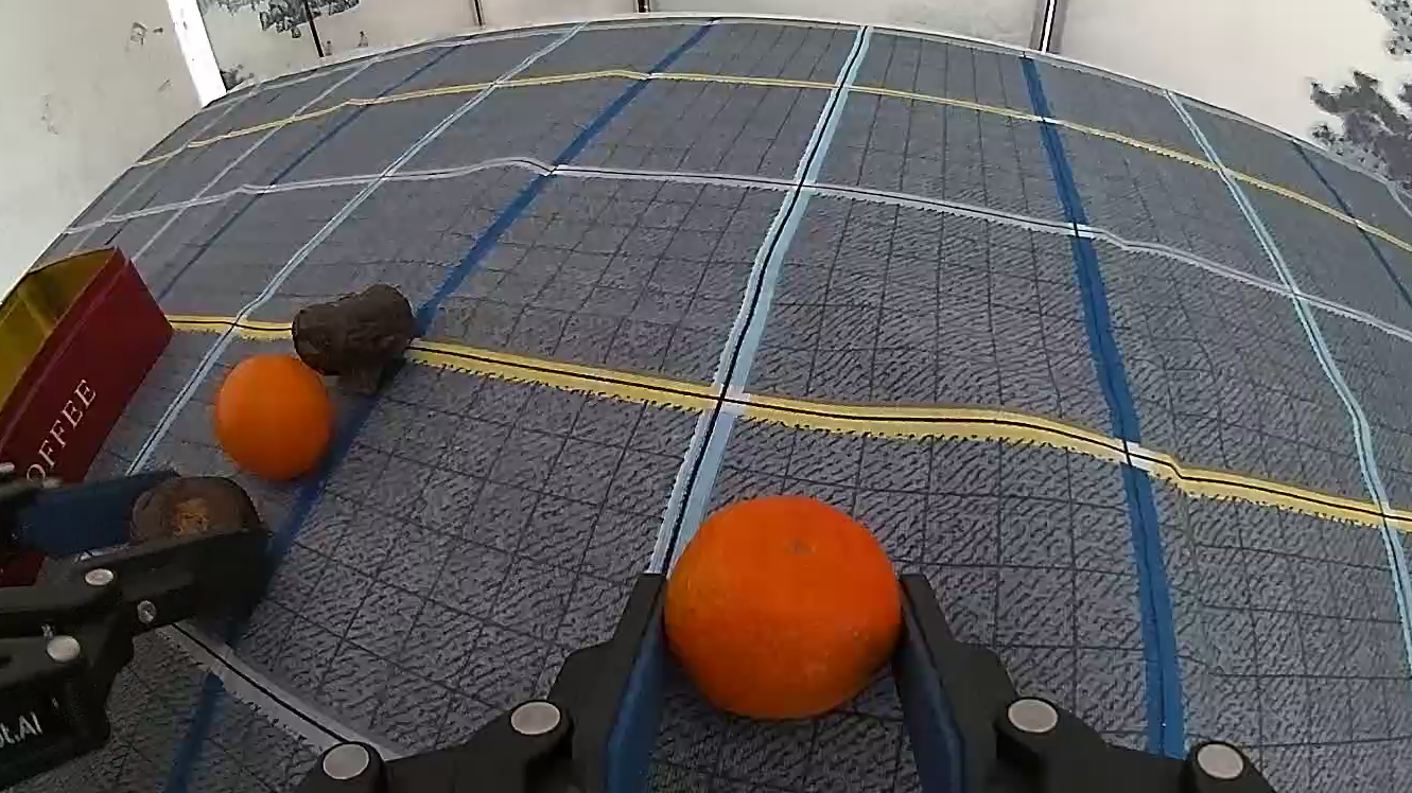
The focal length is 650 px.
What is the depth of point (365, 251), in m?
0.214
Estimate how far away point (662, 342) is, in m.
0.174
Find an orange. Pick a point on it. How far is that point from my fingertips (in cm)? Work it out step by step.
Where the fingertips would meet: pixel (783, 607), depth ≈ 12.9 cm
Orange: pixel (781, 595), depth ≈ 9.6 cm
Forward = object depth − fingertip depth = 9.6 − 12.9 = -3.3 cm
Right of the fingertips ≈ -0.1 cm
Down from the fingertips ≈ -1.1 cm
Distance = √(forward² + right² + down²) = √((-3.3)² + (-0.1)² + (-1.1)²) = 3.5 cm
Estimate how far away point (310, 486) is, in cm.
14.4
